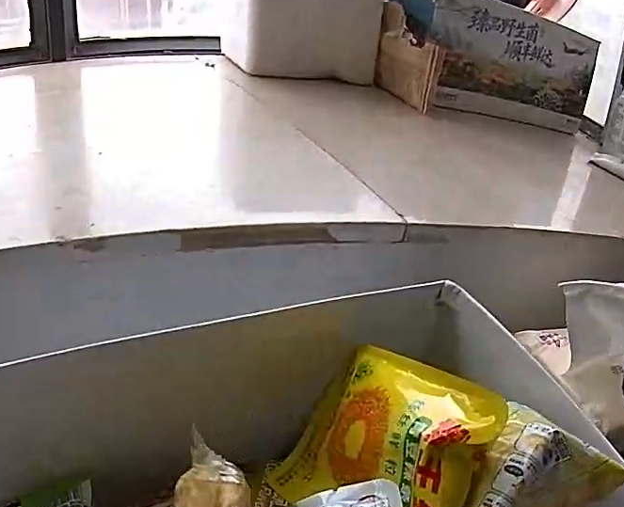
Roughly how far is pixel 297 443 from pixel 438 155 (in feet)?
1.033

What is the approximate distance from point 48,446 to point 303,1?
1.889ft

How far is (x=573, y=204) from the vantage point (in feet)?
1.629

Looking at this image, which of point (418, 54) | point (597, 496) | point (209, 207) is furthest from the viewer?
point (418, 54)

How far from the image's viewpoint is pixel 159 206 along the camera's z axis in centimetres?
32.4

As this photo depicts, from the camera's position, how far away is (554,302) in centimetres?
45.6

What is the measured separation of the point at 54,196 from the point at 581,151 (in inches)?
26.15

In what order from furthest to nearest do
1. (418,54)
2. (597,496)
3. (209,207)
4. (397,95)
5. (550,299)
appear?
(397,95), (418,54), (550,299), (209,207), (597,496)

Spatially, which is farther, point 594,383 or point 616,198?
point 616,198

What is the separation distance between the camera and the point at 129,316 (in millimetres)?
310

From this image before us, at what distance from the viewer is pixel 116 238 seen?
289 mm

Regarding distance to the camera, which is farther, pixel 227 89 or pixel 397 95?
pixel 397 95

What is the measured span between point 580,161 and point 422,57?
22.7cm

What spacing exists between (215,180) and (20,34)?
536mm

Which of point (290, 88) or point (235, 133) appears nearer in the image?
point (235, 133)

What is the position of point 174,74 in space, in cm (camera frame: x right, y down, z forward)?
(-14.4, -21.4, 64.4)

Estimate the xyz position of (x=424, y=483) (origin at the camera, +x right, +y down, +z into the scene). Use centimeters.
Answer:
(4.4, 8.0, 19.9)

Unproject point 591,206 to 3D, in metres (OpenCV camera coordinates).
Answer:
(0.269, -0.062, 0.511)

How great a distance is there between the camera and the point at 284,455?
31.5 centimetres

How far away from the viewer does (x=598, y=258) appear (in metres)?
0.455

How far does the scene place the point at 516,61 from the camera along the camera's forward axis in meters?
0.705

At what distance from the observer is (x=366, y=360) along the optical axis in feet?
0.916

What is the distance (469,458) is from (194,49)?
72.6 centimetres
